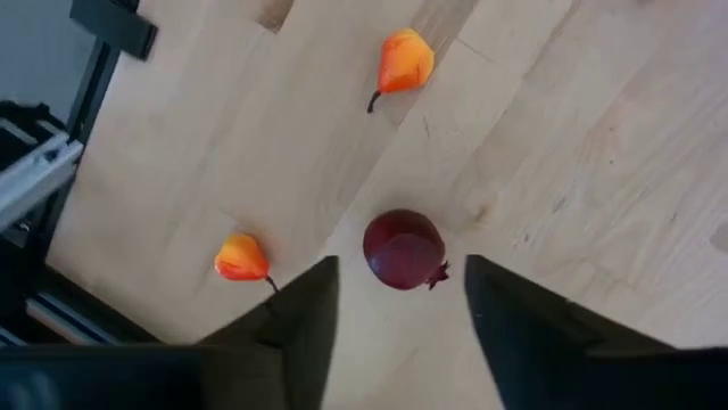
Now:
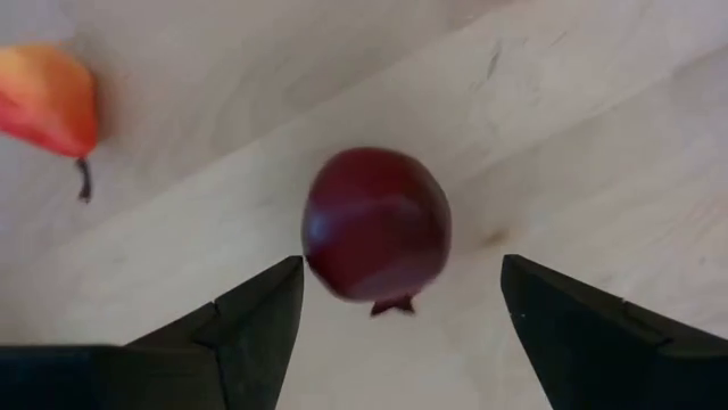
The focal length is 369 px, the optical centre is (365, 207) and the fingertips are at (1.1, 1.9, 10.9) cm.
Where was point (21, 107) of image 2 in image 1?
[239, 266]
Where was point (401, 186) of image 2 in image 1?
[399, 229]
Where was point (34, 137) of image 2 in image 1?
[249, 276]
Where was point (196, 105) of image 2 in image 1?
[301, 224]
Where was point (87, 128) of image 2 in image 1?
[263, 261]
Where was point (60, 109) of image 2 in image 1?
[252, 259]
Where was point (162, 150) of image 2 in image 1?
[297, 254]
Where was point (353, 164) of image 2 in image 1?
[375, 228]
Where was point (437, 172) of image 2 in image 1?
[430, 195]
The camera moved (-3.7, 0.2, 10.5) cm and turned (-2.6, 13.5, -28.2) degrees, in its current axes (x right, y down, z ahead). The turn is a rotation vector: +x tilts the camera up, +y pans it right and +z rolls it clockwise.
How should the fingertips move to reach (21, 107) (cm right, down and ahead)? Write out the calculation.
In image 1: (239, 266)
Lens distortion: small
With the camera's turn undone = (239, 266) rotated by (2.6, -13.5, 28.2) degrees = (124, 159)
Parallax in x = 124 - 21 = 103 px
Pixels from centre = 124 - 365 = -241 px
Depth = (focal length * move right - pixels from centre * move ahead) / parallax = (369 * (-3.7) - (-241) * 10.5) / 103 = (-1365.3 - (-2530.5)) / 103 = 1165.2 / 103 = 11.3 cm
Right of the camera ≈ -10.7 cm
Down from the camera ≈ -3.1 cm
Offset = (right, down, depth) - fingertips = (-10.7, -3.1, 11.3) - (1.1, 1.9, 10.9) = (-11.8, -5.0, 0.4) cm
Would closing now pinch that exact spot? no
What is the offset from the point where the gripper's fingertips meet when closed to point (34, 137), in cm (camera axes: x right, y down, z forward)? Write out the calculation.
In image 1: (249, 276)
Lens distortion: small
With the camera's turn undone = (249, 276) rotated by (2.6, -13.5, 28.2) degrees = (130, 174)
Parallax in x = 130 - 34 = 96 px
Pixels from centre = 130 - 365 = -235 px
Depth = (focal length * move right - pixels from centre * move ahead) / parallax = (369 * (-3.7) - (-235) * 10.5) / 96 = (-1365.3 - (-2467.5)) / 96 = 1102.2 / 96 = 11.5 cm
Right of the camera = (x - centre x) * depth / focal length = (34 - 365) * 11.5 / 369 = -10.3 cm
Down from the camera = (y - centre y) * depth / focal length = (137 - 207) * 11.5 / 369 = -2.2 cm
Offset = (right, down, depth) - fingertips = (-10.3, -2.2, 11.5) - (1.1, 1.9, 10.9) = (-11.4, -4.1, 0.6) cm
Would closing now pinch that exact spot? no
